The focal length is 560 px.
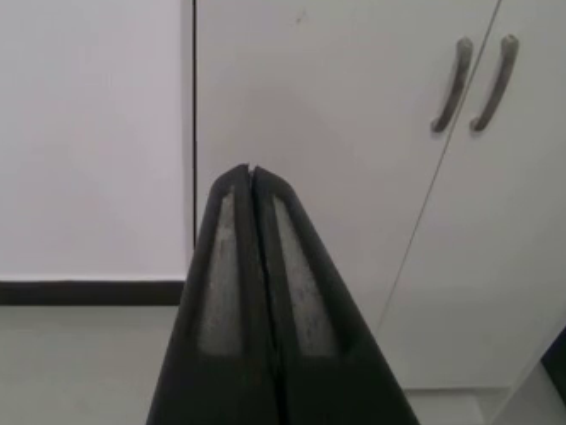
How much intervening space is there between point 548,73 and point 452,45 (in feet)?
0.372

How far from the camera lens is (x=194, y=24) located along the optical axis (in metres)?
0.497

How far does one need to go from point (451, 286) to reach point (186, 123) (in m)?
0.474

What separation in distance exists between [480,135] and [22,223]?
2.791 feet

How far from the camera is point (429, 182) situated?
0.688 m

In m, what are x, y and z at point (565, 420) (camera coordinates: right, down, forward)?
(0.566, 0.423, 1.217)

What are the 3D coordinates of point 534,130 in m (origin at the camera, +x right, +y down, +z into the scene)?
(0.273, -0.091, 0.653)

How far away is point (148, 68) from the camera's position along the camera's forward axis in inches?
34.33

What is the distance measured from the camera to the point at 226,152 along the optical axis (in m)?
0.607

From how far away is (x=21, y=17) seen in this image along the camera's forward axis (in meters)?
0.790

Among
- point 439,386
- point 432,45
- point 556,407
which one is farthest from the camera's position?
point 556,407

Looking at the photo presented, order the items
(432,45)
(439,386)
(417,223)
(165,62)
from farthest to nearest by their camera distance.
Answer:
(439,386), (165,62), (417,223), (432,45)

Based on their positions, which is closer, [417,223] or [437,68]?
[437,68]

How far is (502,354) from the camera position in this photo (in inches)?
38.36

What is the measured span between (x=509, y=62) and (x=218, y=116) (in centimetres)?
29.2

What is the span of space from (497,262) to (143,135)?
23.25 inches

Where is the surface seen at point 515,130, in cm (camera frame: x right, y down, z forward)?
(25.2, -9.1, 65.0)

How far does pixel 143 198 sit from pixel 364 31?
635 mm

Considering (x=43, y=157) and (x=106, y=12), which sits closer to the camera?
(x=106, y=12)

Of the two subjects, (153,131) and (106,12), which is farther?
(153,131)

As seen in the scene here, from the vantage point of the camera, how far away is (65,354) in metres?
1.143

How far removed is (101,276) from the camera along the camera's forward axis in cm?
118.5

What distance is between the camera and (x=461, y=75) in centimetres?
58.2
